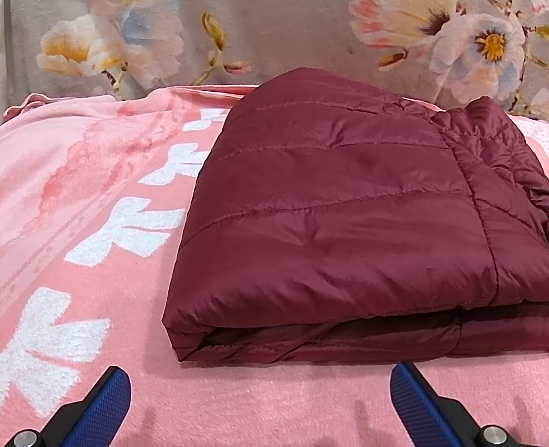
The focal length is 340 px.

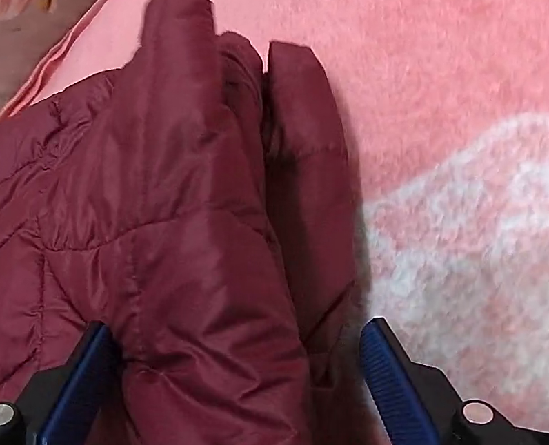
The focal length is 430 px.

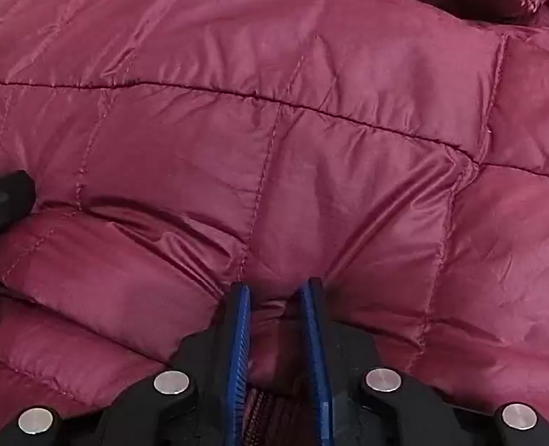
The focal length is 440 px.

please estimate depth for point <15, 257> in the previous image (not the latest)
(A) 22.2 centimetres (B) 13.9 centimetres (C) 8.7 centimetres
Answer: B
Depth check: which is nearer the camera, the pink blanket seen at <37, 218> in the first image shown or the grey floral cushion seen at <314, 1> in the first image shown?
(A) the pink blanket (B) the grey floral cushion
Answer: A
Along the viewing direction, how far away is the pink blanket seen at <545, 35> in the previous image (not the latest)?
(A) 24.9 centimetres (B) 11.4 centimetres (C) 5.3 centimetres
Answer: B
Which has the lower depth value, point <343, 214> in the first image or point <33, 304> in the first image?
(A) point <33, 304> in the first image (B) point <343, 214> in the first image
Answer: B
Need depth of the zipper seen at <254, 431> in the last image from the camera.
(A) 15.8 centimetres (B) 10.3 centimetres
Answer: B
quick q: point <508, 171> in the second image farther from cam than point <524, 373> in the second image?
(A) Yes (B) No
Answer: A
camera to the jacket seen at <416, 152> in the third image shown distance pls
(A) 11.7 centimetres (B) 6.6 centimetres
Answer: A
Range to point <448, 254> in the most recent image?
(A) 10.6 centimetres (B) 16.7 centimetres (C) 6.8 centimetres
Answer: A
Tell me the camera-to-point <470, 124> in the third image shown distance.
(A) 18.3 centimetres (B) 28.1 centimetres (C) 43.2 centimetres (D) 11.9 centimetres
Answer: D
